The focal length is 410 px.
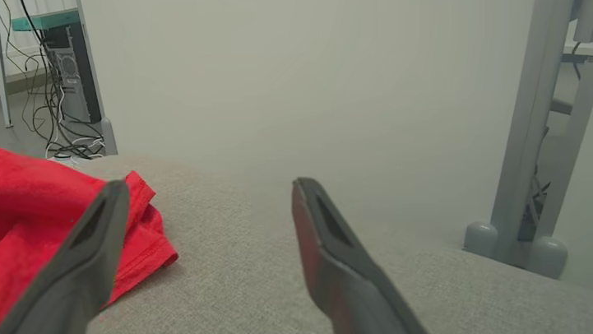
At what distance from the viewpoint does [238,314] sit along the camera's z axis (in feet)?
0.892

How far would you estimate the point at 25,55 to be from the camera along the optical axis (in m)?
2.082

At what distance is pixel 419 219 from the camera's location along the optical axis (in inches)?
26.73

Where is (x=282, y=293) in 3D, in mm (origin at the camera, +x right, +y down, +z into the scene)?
(-11, 89, 294)

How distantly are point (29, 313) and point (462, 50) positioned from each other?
1.896ft

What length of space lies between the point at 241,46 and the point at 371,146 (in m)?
0.289

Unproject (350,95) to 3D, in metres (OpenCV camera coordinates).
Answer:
(0.080, -0.111, 0.658)

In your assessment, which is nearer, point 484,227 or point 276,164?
point 484,227

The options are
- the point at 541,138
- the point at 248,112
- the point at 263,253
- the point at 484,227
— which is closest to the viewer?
the point at 263,253

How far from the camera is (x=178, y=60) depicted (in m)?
0.835

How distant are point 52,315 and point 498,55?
57.3cm

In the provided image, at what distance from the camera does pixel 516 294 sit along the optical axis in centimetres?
32.6

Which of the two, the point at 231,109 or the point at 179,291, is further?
the point at 231,109

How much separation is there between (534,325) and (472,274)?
0.197 ft

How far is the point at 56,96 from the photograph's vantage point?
63.57 inches

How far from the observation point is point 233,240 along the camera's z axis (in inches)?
13.99

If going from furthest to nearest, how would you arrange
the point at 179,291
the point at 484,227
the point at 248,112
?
the point at 248,112 > the point at 484,227 > the point at 179,291

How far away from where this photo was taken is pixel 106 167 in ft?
1.672

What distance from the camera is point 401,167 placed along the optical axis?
26.03 inches

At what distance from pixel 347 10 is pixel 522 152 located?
293 mm

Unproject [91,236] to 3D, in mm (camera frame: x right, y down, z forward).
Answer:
(-42, 15, 78)

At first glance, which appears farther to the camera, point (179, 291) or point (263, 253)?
point (263, 253)

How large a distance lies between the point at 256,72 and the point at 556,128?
0.437m
